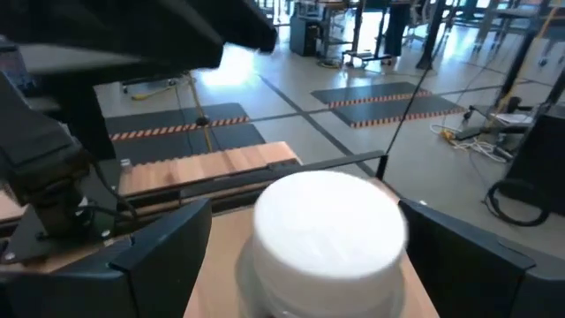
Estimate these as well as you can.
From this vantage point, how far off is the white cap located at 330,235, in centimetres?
9.2 centimetres
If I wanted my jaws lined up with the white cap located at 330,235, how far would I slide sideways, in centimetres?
0.6 centimetres right
